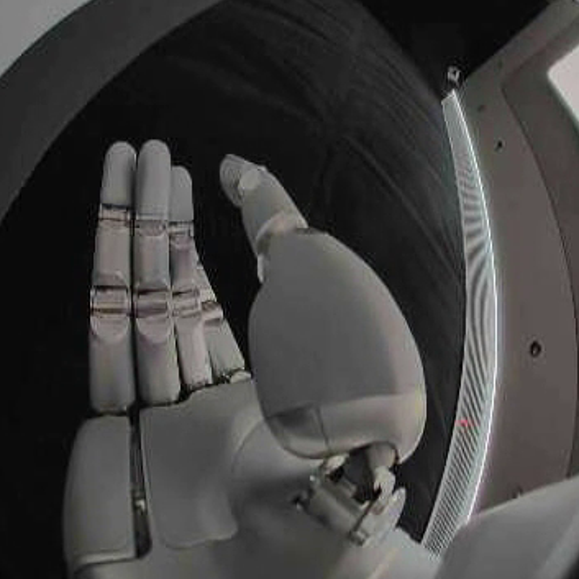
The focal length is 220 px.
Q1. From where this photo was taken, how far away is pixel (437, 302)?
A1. 113 centimeters or so.

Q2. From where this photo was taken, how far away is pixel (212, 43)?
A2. 63 centimeters or so.

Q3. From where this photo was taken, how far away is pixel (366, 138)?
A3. 101 centimeters or so.

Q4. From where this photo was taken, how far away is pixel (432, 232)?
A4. 122 centimeters or so.

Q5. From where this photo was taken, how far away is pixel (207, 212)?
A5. 56 centimeters or so.

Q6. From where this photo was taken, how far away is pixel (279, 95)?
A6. 76 centimeters or so.

